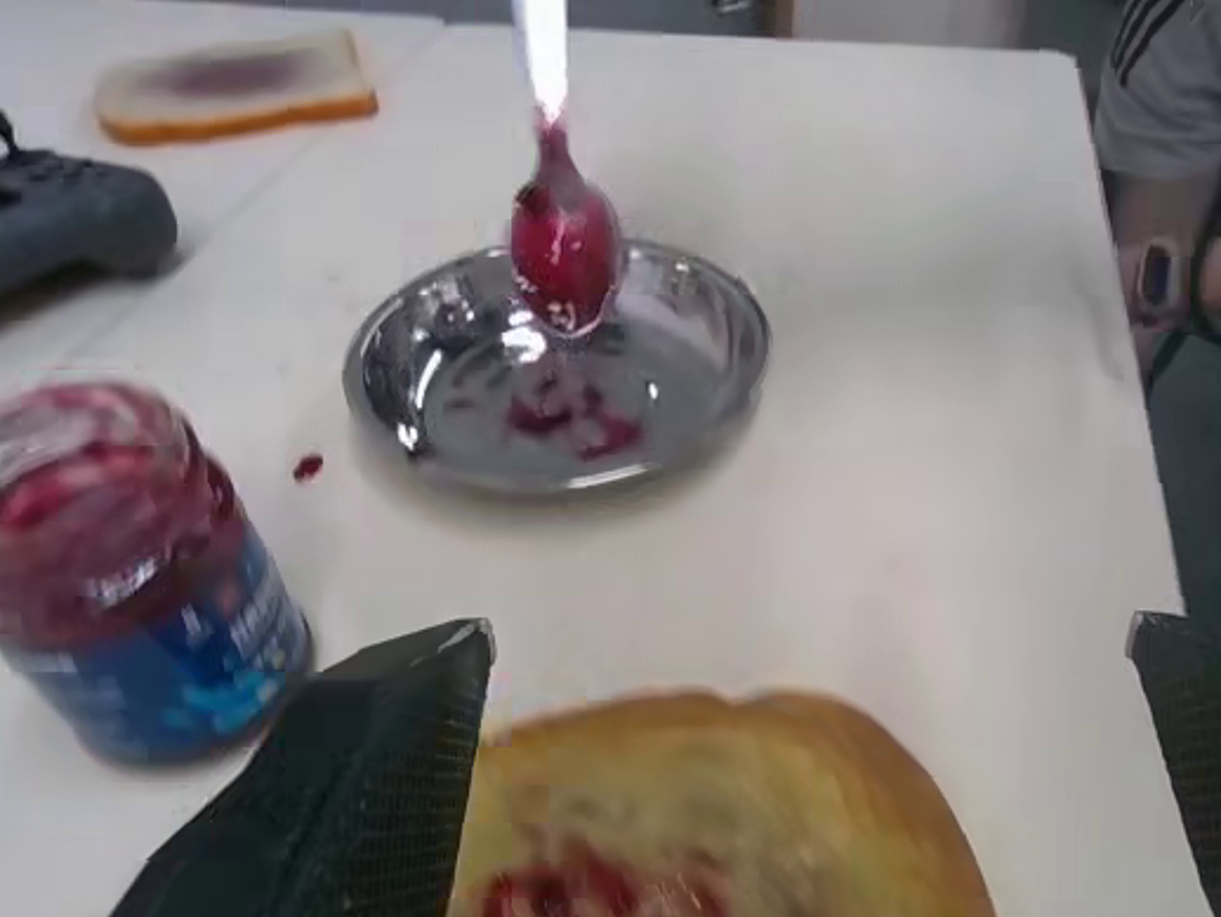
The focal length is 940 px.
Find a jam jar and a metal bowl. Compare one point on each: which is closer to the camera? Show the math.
Jam jar: pixel (137, 599), depth ≈ 19.3 cm
Metal bowl: pixel (479, 394), depth ≈ 32.8 cm
Comparison: 19.3 < 32.8
Answer: jam jar
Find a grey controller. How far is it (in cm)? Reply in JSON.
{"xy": [60, 215], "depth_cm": 36.0}
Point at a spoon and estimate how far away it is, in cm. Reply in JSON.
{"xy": [562, 234], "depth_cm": 29.4}
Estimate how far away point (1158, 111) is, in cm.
87.8
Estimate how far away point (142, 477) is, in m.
0.193
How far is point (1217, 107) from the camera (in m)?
0.846
